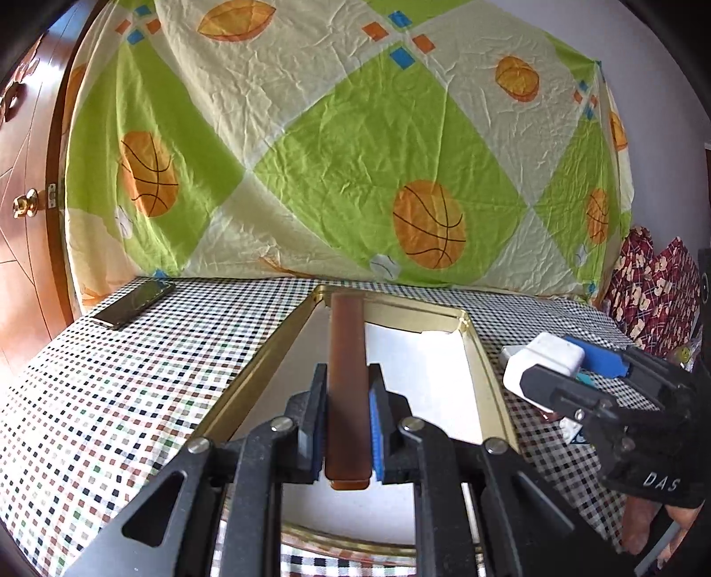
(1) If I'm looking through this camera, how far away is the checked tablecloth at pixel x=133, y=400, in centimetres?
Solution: 18.1
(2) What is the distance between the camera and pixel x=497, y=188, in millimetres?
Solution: 430
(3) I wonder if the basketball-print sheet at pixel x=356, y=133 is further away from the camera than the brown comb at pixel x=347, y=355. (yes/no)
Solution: Yes.
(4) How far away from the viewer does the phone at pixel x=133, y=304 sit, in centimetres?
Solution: 32.4
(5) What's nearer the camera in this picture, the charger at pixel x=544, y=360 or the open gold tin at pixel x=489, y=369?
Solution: charger
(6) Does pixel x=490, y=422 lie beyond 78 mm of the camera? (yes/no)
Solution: Yes.
